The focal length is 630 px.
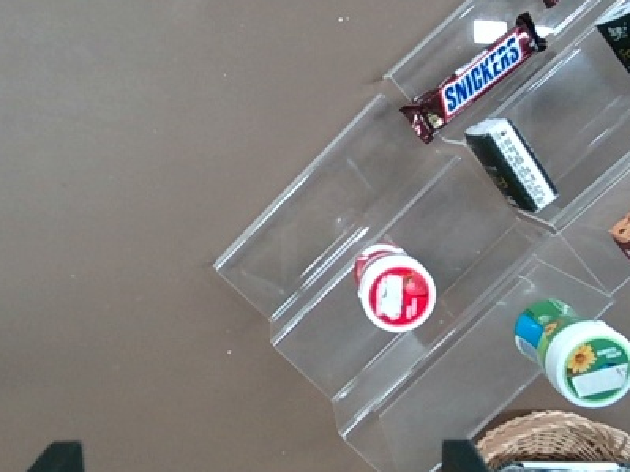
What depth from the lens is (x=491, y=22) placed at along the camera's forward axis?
1.877ft

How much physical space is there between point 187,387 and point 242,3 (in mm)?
368

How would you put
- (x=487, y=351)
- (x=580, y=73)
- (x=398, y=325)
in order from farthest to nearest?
(x=580, y=73) → (x=487, y=351) → (x=398, y=325)

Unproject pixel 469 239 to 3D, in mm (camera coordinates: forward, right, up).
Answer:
(604, 149, -3)

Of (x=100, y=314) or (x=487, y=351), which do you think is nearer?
(x=487, y=351)

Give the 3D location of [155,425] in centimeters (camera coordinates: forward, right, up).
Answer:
(61.9, -15.7, -18.7)

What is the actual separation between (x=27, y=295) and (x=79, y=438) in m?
0.159

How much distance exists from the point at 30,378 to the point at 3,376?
0.083ft

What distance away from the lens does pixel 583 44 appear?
1.861 feet

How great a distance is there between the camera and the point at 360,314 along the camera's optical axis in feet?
1.926

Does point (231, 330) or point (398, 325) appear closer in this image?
point (398, 325)

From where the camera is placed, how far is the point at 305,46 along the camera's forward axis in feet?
1.884

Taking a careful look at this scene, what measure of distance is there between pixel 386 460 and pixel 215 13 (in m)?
0.421

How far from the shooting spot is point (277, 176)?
0.590 m

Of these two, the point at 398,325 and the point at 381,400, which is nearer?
the point at 398,325

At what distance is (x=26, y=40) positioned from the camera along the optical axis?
1.849 feet

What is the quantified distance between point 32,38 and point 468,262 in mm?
453

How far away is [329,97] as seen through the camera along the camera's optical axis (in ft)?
1.908

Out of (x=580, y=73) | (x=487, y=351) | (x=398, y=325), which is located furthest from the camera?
(x=580, y=73)

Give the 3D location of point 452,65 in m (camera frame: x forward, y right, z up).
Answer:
(0.579, 0.127, 0.158)

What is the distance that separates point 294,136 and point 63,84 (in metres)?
0.216

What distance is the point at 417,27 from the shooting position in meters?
0.577

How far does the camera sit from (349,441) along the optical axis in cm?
53.9
